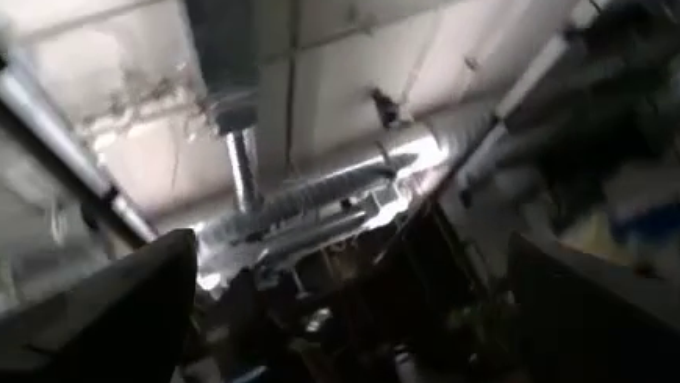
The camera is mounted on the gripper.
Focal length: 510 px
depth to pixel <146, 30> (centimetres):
173
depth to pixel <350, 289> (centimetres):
462
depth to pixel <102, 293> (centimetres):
7
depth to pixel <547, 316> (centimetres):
10
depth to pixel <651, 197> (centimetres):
380
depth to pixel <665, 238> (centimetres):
369
